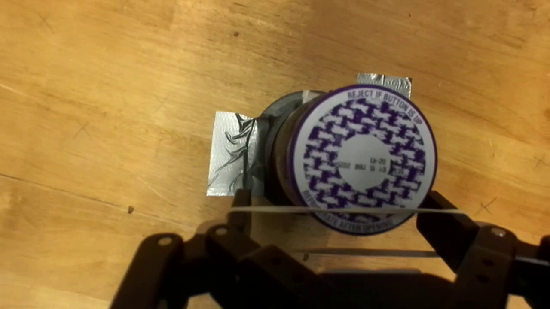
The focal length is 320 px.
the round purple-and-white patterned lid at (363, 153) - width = 6 centimetres.
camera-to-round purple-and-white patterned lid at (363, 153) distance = 13 centimetres.
